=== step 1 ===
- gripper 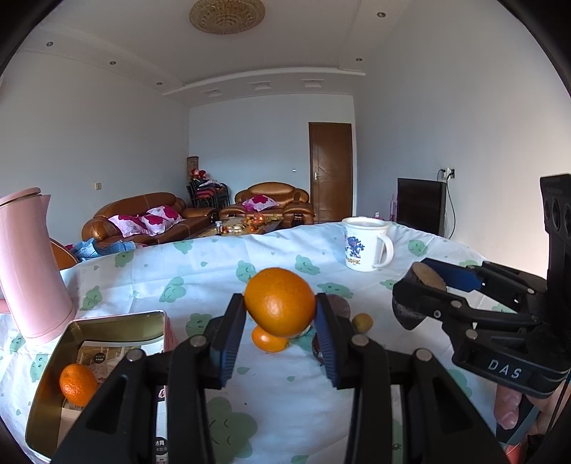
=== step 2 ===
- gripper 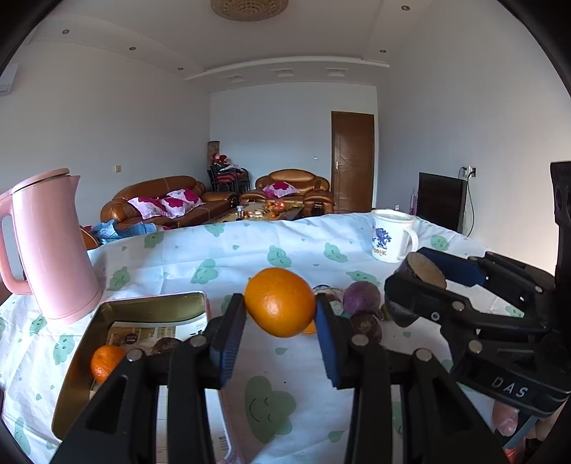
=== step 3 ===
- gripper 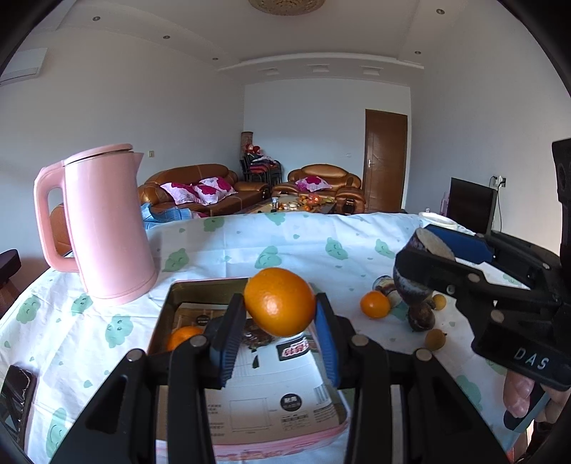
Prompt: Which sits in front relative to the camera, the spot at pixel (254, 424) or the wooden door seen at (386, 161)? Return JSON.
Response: {"value": "spot at pixel (254, 424)"}

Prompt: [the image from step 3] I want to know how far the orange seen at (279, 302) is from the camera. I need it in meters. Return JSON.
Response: {"value_m": 0.102}

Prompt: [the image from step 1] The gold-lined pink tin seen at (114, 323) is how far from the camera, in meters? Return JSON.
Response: {"value_m": 0.198}

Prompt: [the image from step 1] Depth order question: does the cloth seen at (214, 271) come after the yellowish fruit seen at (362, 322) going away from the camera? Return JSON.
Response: {"value": true}

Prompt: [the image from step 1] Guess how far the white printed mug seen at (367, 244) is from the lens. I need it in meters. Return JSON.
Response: {"value_m": 0.396}

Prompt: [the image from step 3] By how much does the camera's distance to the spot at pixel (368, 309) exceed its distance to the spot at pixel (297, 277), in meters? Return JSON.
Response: {"value_m": 0.137}

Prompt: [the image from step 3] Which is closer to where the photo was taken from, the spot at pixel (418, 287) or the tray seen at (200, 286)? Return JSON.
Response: {"value": "spot at pixel (418, 287)"}

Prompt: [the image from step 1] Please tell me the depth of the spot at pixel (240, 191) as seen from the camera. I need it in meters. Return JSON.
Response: {"value_m": 4.279}

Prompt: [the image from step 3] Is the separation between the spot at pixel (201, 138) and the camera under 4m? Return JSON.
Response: {"value": true}

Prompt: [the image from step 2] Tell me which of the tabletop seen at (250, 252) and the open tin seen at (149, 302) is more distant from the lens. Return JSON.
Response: {"value": "tabletop"}

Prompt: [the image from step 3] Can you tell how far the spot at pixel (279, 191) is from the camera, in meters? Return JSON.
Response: {"value_m": 3.490}

